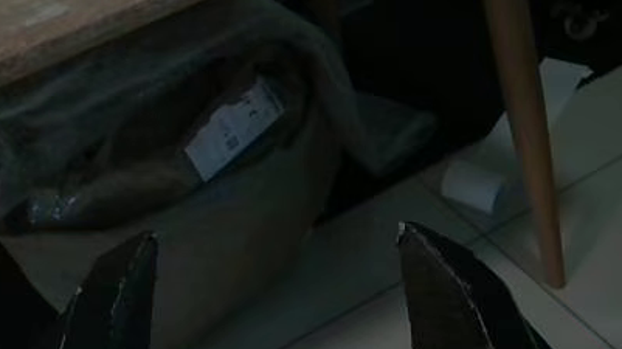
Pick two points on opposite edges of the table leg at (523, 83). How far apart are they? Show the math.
Real span ≈ 4.0 cm
Edge pixels: (504, 88), (540, 80)
Span in the image = √((540 - 504)² + (88 - 80)²) = 37 px
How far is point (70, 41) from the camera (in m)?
0.385
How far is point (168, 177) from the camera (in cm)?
68.6
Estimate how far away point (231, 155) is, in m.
0.708
